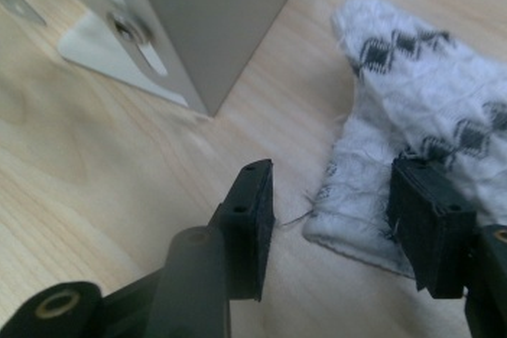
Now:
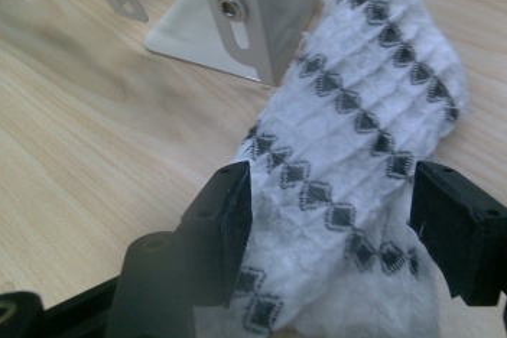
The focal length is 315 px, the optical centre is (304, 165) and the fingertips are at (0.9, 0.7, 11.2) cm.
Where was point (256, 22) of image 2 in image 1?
[166, 47]
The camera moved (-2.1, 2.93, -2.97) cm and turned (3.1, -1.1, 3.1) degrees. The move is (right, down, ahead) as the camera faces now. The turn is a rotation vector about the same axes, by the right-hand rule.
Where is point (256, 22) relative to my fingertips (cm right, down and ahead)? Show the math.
In image 1: (166, 47)
Lens distortion: small
Without the rotation = (166, 47) rotated by (-3.1, 1.1, -3.1) degrees = (170, 74)
Parallax in x = 170 - 256 = -86 px
Pixels from centre = 170 - 304 = -134 px
Depth = (focal length × move right - pixels from centre × move ahead) / parallax = (315 × (-2.1) - (-134) × (-2.97)) / (-86) = (-661.5 - 397.98) / (-86) = -1059.48 / (-86) = 12.3 cm
Right of the camera = (x - centre x) × depth / focal length = (256 - 304) × 12.3 / 315 = -1.9 cm
Down from the camera = (y - centre y) × depth / focal length = (22 - 165) × 12.3 / 315 = -5.6 cm
From the fingertips = (right, down, depth) - fingertips = (-1.9, -5.6, 12.3) - (0.9, 0.7, 11.2) = (-2.8, -6.3, 1.1) cm
Between the fingers? no
